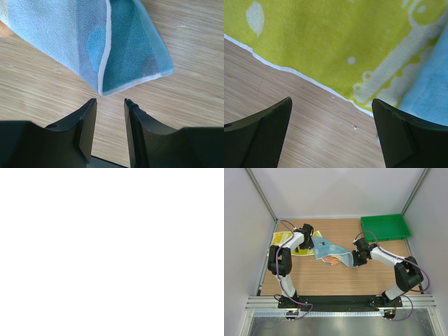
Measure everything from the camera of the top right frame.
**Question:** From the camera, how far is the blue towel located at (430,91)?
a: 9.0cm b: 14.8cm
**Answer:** b

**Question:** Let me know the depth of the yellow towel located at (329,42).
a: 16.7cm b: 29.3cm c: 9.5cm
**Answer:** a

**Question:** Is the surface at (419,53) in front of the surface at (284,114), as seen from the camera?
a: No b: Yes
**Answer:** a

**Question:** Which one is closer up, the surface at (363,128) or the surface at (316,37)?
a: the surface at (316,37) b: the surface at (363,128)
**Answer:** a

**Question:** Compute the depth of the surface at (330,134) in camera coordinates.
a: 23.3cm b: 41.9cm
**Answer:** a

